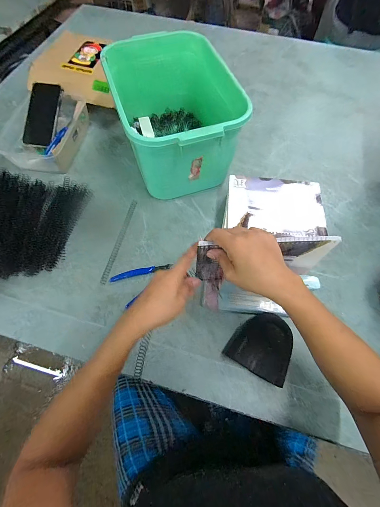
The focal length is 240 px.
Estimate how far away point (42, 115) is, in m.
0.597
